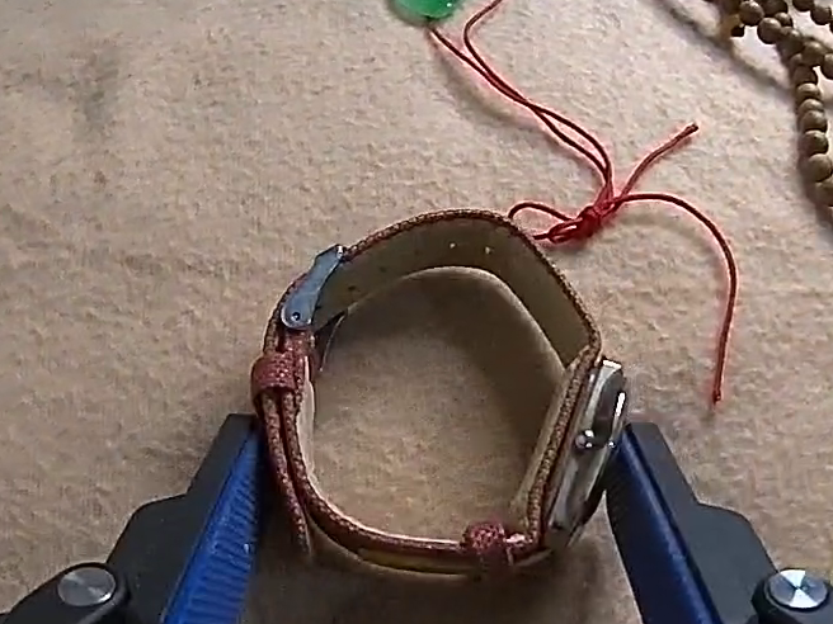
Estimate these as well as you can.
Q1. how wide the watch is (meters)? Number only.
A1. 0.052

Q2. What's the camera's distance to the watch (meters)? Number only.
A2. 0.105

